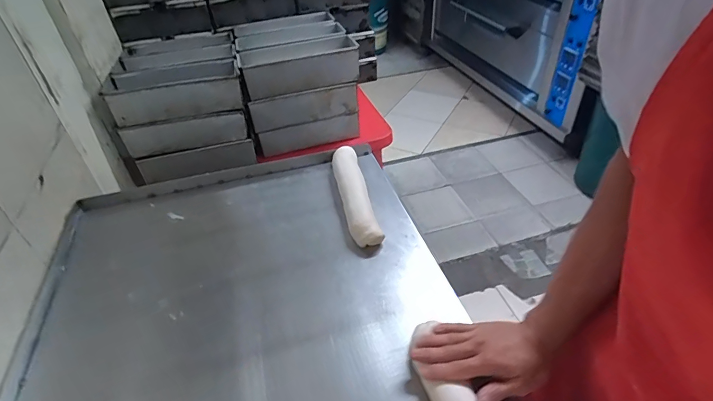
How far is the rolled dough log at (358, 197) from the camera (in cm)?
79.3
